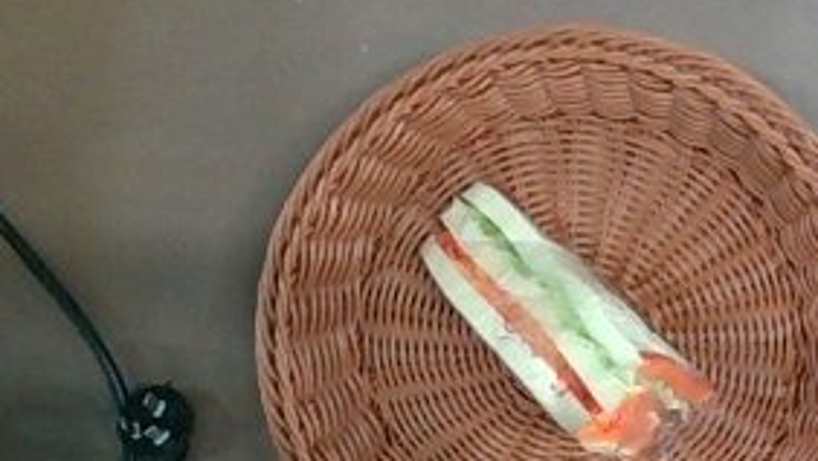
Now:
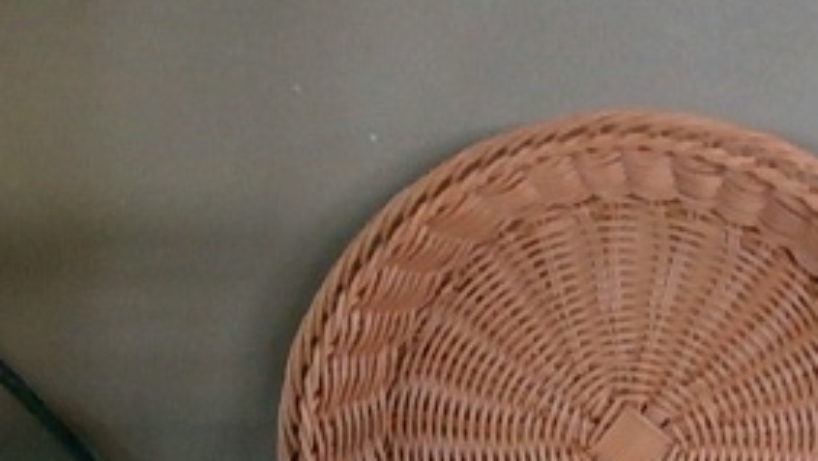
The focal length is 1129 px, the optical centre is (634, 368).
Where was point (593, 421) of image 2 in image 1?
hidden
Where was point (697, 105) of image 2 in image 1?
[659, 36]
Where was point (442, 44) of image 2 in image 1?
out of view
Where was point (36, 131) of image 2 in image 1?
[63, 25]
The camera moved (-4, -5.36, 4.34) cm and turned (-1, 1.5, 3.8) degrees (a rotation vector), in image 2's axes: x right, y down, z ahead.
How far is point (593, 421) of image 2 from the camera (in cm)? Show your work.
Same point in image 1: hidden, so can't triangulate
Depth ≈ 51.0 cm
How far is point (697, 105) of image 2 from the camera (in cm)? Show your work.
Same point in image 1: (659, 36)
Lens distortion: small
With the camera's turn undone = (659, 36) rotated by (1, -1.5, -3.8) degrees = (607, 15)
Shift in x = 607 - 697 = -90 px
Pixels from centre = 607 - 634 = -27 px
Depth = (focal length · move right - pixels from centre · move ahead) / shift = (1129 · (-4) - (-27) · 4.34) / (-90) = (-4516 - (-117.18)) / (-90) = -4398.82 / (-90) = 48.9 cm
